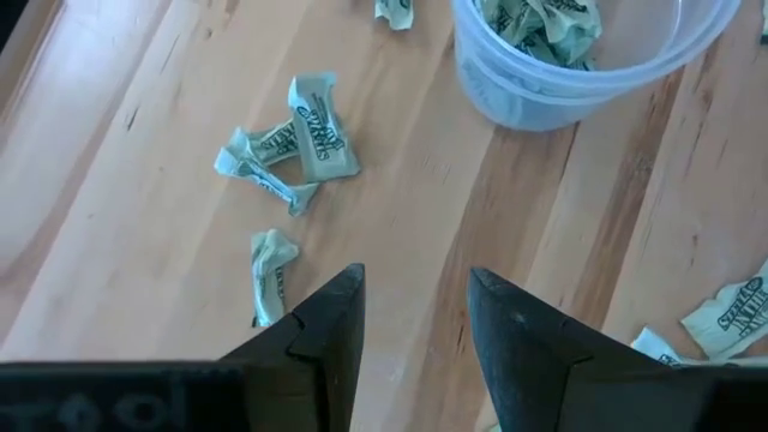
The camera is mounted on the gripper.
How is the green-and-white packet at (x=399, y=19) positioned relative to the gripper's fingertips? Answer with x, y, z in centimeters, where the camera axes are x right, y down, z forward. (-0.3, -13.7, 11.9)
